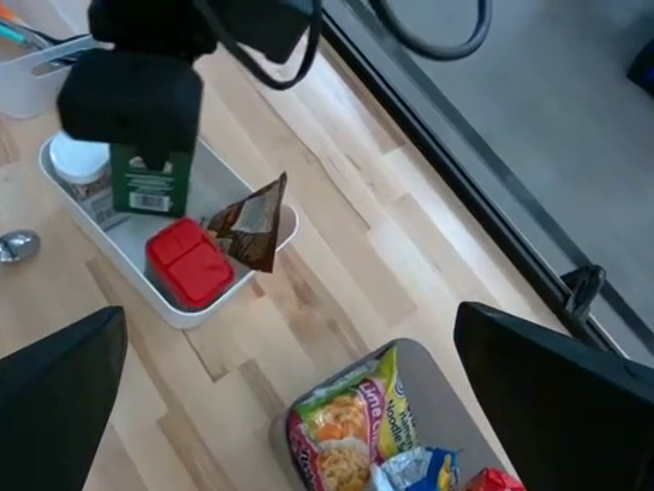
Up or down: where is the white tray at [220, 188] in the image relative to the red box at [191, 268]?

up

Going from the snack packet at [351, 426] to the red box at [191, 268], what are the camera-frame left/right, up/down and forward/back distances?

left 11.7cm, up 11.2cm and forward 2.2cm

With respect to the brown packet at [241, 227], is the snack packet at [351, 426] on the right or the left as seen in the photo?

right

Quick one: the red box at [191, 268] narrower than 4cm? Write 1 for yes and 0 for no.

0

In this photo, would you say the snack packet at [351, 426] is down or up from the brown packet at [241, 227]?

down

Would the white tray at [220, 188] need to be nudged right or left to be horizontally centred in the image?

right

